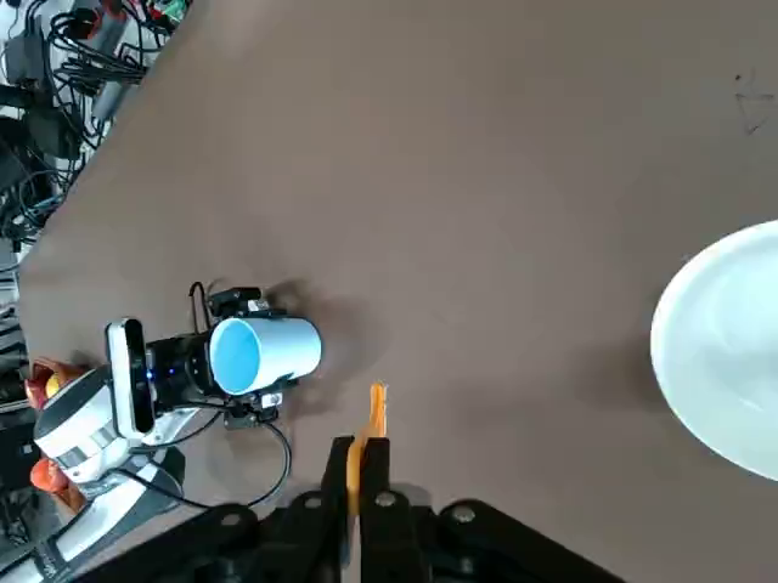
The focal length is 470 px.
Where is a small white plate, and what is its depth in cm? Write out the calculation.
Location: (714, 327)
Edges: (714, 244), (714, 450)
Size in pixels = 450 − 244 = 206 px
Actual size ≈ 10.0 cm
Depth = focal length × actual size / size in pixels = 470 × 10.0 / 206 = 22.8 cm
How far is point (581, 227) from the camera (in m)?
0.30
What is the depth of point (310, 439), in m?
0.50
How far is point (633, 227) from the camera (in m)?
0.28
